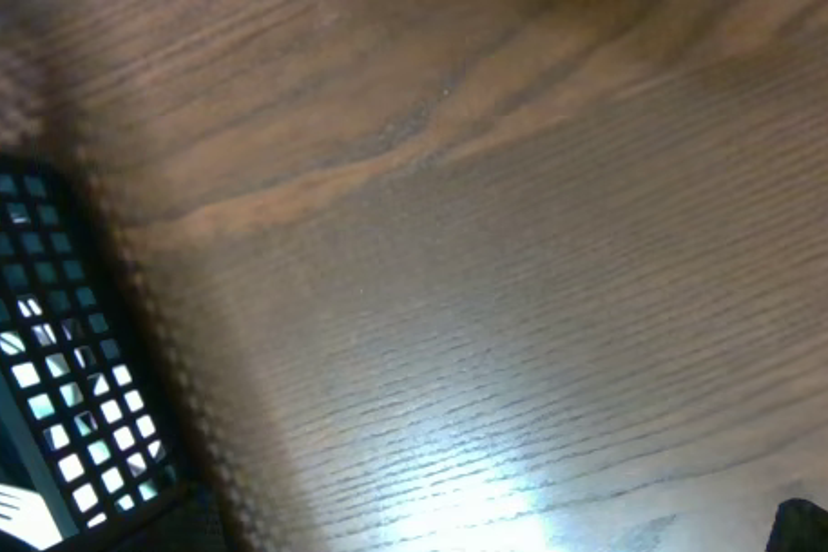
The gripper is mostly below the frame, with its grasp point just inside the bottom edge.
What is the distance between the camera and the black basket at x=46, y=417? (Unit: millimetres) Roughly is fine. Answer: Somewhere near 207 millimeters.
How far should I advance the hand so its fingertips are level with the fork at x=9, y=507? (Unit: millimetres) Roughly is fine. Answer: 139 millimeters more.
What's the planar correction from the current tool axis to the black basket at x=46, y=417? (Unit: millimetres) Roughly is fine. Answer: Move the gripper 158 millimeters to the left and 45 millimeters down.
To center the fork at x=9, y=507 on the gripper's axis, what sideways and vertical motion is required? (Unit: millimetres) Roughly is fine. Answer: To line the gripper up with the fork at x=9, y=507 in its own frame, it should move 226 millimeters to the left and 121 millimeters down.
